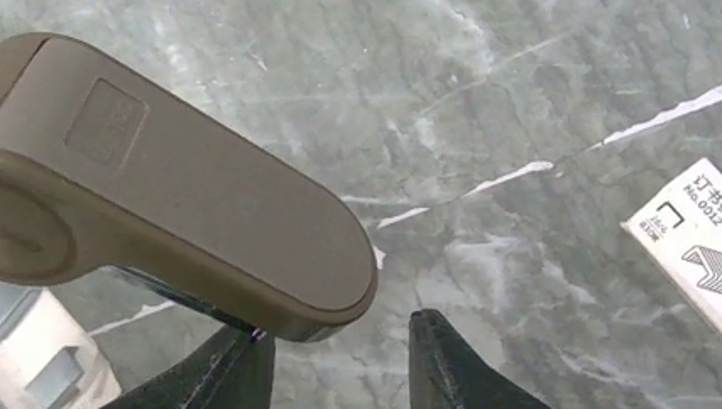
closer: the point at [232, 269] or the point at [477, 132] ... The point at [232, 269].
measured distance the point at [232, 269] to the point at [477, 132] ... 14.3 cm.
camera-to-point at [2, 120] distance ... 9.5 cm.
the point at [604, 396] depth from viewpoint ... 21.2 cm.
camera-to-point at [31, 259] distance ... 10.4 cm.
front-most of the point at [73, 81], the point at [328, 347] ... The point at [73, 81].
